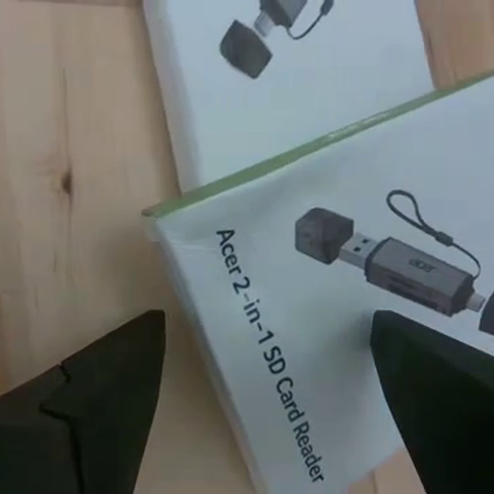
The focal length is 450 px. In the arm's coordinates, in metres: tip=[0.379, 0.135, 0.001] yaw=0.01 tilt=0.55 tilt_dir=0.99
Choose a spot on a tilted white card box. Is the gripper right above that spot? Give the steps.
Tilted white card box: pixel (391, 288)
Spot straight below the gripper: (270, 325)
Gap right in the picture ≈ 0.027 m
Gap up in the picture ≈ 0.009 m
Picture right, in the arm's axes = (cos(yaw), sin(yaw)) = (cos(0.01), sin(0.01)) = (1.000, 0.010)
Picture up, in the arm's axes = (-sin(yaw), cos(yaw)) = (-0.010, 1.000)
Move = gap right × picture right + gap up × picture up = 0.027 × (1.000, 0.010) + 0.009 × (-0.010, 1.000) = (0.027, 0.009) m
Goal = tip + move = (0.379, 0.135) + (0.027, 0.009) = (0.406, 0.144) m
Length of the move = √(0.027² + 0.009²) = 0.028 m
Lined up (within 0.02 m)? 0.028 ≥ 0.02, so no
